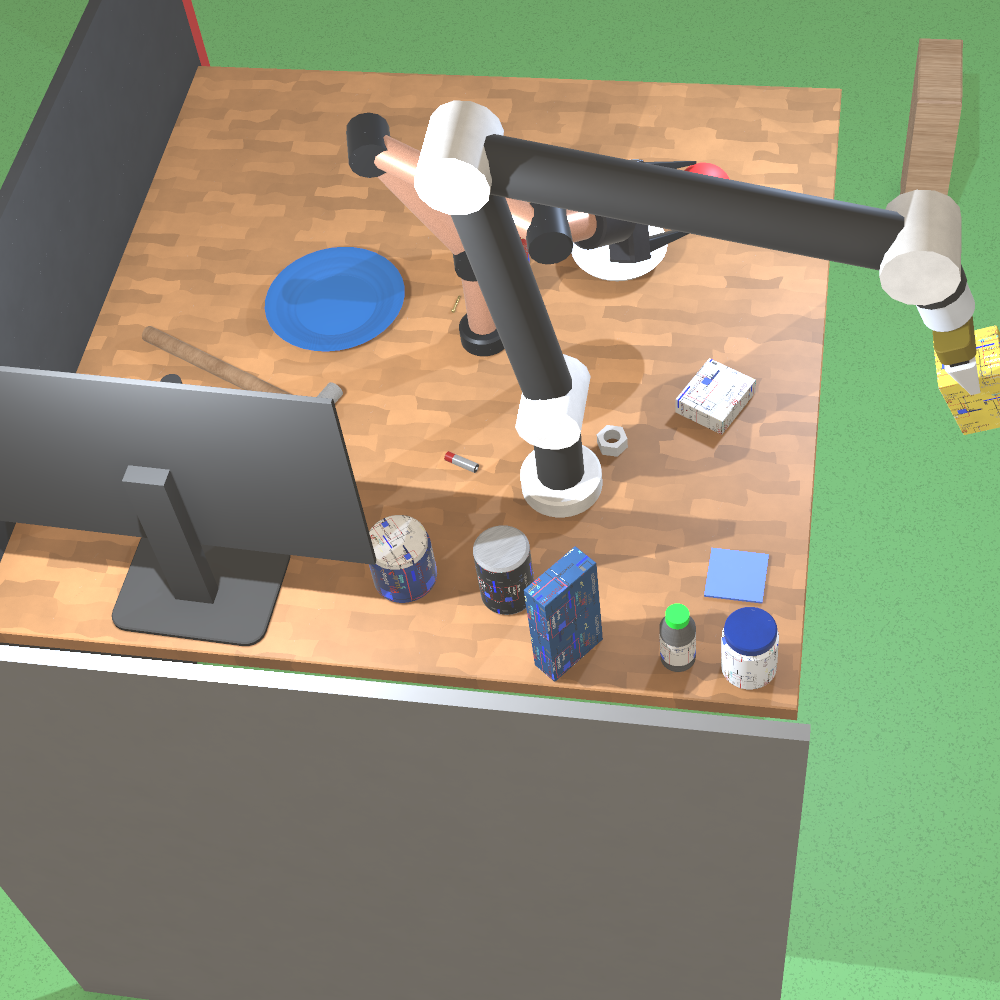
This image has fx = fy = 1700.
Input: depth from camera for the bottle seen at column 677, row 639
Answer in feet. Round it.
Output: 7
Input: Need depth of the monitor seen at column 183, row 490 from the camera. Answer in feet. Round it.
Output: 7
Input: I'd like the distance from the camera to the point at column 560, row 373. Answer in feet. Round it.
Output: 7
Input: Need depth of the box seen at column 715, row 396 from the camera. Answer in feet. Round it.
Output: 8
